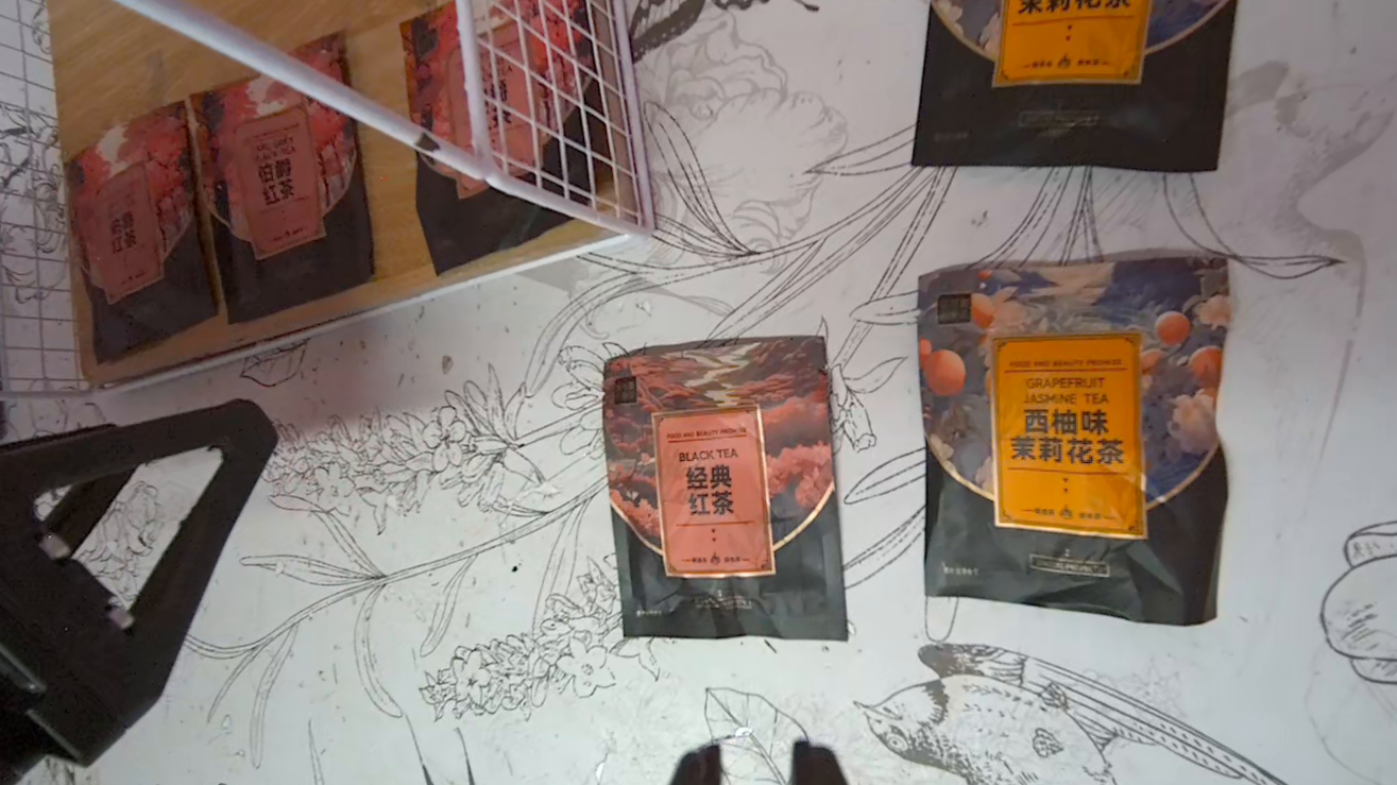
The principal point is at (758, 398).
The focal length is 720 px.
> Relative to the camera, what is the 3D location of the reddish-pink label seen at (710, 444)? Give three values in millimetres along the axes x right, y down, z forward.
(-14, 18, 232)
